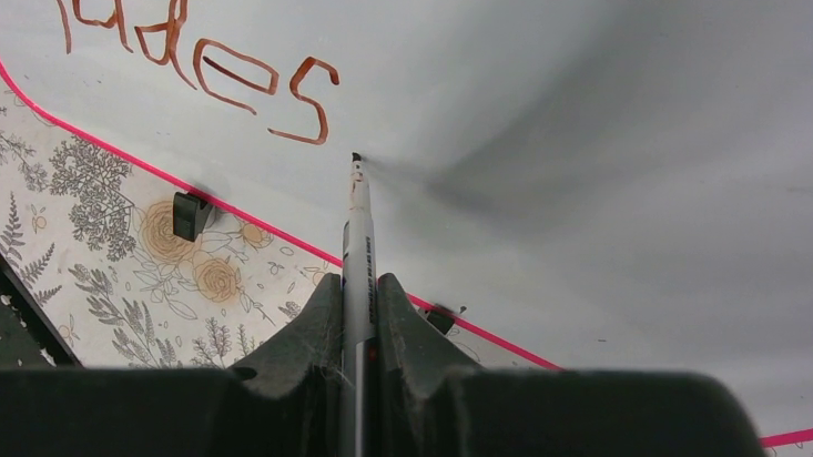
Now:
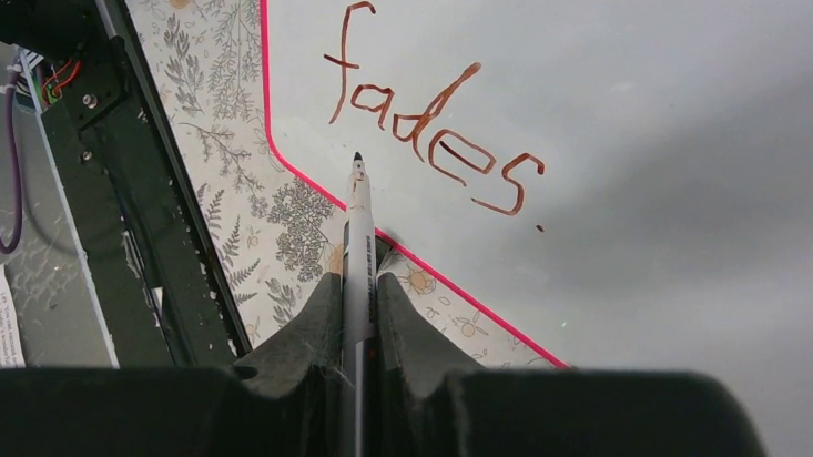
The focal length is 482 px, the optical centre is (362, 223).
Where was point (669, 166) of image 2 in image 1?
[487, 49]
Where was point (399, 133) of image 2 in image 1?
[153, 54]
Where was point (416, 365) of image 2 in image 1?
on the gripper
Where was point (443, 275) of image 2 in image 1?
[270, 225]
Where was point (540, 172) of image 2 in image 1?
[335, 81]
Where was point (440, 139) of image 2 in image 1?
[203, 54]
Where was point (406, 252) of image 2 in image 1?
[224, 204]
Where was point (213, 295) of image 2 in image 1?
[6, 300]
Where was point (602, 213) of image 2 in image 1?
[421, 126]
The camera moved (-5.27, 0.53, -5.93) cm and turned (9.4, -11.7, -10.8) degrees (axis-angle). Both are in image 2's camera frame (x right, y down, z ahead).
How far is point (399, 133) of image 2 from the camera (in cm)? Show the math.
Same point in image 1: (153, 54)
Lens distortion: small
Without the rotation = (153, 54) rotated by (-9.4, 11.7, 10.8) degrees = (292, 122)
Shift in x = 292 − 399 = -107 px
Pixels from centre = 292 − 362 = -70 px
Depth = (focal length × move right − pixels from centre × move ahead) ÷ shift = (482 × (-5.27) − (-70) × (-5.93)) ÷ (-107) = (-2540.14 − 415.1) ÷ (-107) = -2955.24 ÷ (-107) = 27.6 cm
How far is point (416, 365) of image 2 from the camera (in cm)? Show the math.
Same point in image 1: it moves with the camera, so can't triangulate
Depth ≈ 7.8 cm
